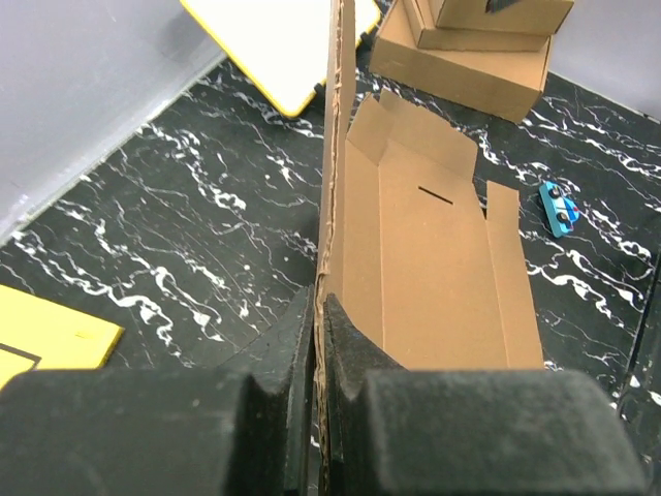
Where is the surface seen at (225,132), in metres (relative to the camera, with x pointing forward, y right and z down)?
(0.582, -0.140, -0.170)

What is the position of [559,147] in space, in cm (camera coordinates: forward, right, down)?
(62.5, 36.9, -16.1)

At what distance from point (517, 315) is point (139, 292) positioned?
1.457 feet

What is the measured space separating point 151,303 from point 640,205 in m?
0.69

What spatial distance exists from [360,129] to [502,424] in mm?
423

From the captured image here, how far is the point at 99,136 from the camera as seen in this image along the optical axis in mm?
543

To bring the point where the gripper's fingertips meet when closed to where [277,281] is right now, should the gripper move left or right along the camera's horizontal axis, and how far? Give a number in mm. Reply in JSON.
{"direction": "left", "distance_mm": 53}

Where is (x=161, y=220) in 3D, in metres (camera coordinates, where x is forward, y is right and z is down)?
(0.511, -0.204, -0.038)

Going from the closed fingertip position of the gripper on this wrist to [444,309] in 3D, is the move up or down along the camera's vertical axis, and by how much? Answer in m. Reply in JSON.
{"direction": "down", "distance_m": 0.043}

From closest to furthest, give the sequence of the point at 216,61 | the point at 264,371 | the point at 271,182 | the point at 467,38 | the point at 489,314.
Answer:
the point at 264,371, the point at 489,314, the point at 271,182, the point at 467,38, the point at 216,61

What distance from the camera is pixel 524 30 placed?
0.59 meters

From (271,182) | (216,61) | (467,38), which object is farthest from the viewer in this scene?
(216,61)

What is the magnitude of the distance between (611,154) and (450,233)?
354 mm

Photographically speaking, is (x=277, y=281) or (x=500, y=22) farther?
(x=500, y=22)

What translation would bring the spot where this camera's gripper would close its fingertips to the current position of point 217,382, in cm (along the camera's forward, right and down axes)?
(-11.6, -0.7, -0.8)

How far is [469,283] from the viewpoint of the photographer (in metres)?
0.47

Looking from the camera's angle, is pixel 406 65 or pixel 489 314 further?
pixel 406 65

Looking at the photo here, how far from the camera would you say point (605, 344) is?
48.8 cm

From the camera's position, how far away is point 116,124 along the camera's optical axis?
55.6 cm

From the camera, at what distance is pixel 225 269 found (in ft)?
1.60

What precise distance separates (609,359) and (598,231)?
0.592ft

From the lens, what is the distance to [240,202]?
53.2cm

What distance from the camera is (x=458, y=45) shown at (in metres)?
0.60

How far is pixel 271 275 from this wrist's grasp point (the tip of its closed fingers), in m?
0.35

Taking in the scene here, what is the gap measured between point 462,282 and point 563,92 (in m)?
0.46

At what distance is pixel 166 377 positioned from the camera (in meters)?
0.03

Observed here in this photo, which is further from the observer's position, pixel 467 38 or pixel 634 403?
pixel 467 38
